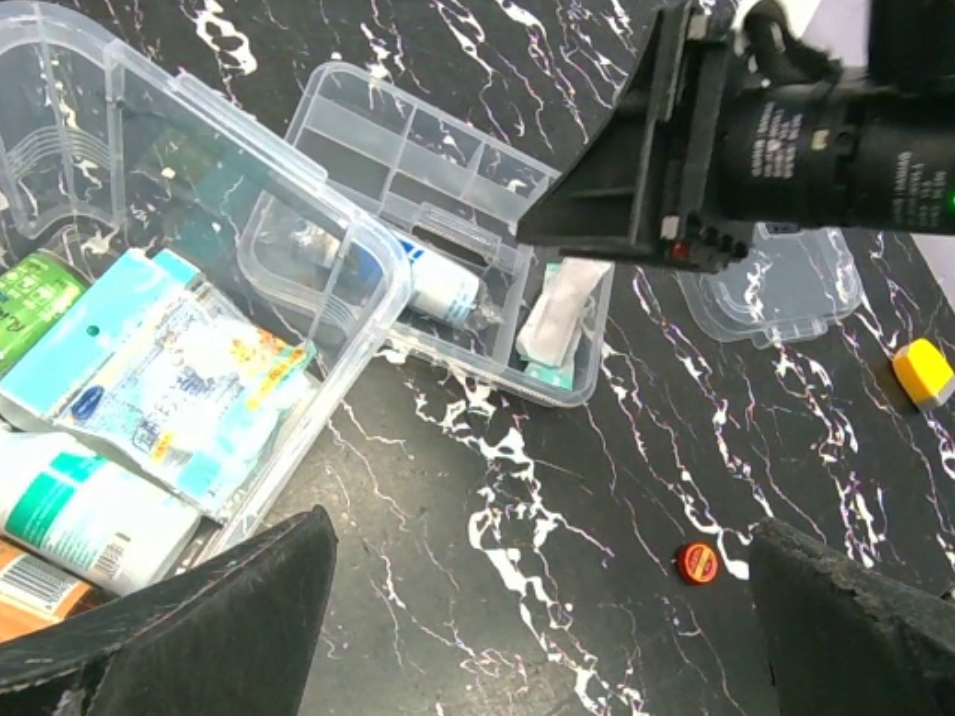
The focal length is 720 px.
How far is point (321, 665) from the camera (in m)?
0.335
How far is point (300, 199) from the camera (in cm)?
27.7
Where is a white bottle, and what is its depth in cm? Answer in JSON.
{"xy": [46, 494], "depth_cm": 26.7}
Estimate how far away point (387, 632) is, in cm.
35.3
